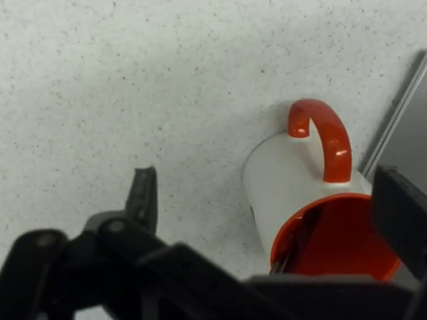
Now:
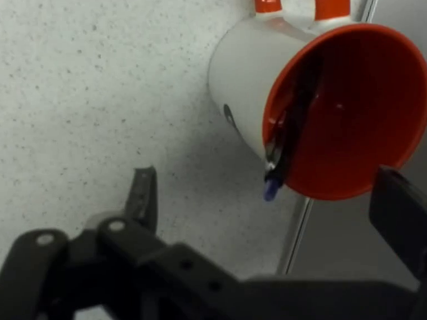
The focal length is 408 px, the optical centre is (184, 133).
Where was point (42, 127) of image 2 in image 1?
[110, 193]
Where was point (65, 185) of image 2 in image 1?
hidden
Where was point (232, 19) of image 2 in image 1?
[269, 131]
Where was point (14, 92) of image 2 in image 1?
[94, 166]
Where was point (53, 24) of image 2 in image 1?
[130, 123]
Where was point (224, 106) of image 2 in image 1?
[250, 206]
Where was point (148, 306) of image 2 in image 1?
on the gripper
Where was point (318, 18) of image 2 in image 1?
[325, 179]
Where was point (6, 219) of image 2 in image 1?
hidden
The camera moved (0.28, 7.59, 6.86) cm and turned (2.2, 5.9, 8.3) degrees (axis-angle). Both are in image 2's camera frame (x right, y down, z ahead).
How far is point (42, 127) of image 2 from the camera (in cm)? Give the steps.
Same point in image 1: (110, 193)
Lens distortion: small
Corrected for the turn = (110, 193) rotated by (-2.2, -5.9, -8.3) degrees = (76, 224)
Shift in y = 224 - 127 = 97 px
Pixels from centre = 224 - 133 = 91 px
Depth = (focal length * move down - pixels from centre * move ahead) / shift = (408 * 7.59 - 91 * 6.86) / 97 = (3096.72 - 624.26) / 97 = 2472.46 / 97 = 25.5 cm
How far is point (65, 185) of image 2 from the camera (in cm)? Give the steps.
Same point in image 1: hidden, so can't triangulate
Estimated depth: about 27.2 cm
